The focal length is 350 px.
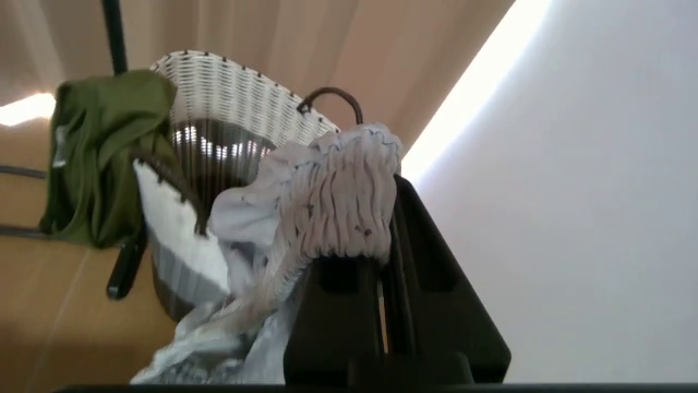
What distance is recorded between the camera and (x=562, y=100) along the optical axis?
63.6cm

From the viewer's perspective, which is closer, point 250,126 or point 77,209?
point 77,209

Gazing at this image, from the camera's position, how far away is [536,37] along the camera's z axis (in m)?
0.708

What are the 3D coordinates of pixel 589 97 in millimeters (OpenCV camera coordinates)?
(404, -168, 587)

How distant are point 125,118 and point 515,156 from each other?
0.676 m

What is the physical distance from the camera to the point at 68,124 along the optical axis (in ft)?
1.420

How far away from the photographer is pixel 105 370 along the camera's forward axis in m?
0.654

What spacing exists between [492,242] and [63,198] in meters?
0.739

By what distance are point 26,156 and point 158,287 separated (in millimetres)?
467

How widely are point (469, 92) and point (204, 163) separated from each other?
64.5cm

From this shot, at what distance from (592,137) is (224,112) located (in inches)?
26.49

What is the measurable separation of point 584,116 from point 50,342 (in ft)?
3.394

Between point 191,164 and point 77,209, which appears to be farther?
point 191,164

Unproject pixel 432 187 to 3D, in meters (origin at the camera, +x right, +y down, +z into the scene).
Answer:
(0.229, -0.030, 0.962)

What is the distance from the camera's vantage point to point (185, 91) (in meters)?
0.663

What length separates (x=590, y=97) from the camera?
0.587 meters

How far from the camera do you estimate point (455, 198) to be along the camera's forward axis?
866mm

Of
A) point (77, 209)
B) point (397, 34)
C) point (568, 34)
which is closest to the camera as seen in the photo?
point (77, 209)

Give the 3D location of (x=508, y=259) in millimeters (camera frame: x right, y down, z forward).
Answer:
(312, 118, 685)

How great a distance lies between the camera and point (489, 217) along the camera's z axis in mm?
754

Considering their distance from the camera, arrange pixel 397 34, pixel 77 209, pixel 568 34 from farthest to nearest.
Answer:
pixel 397 34 > pixel 568 34 > pixel 77 209

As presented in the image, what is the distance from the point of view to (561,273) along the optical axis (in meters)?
0.584

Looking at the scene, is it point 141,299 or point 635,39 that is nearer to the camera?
point 635,39
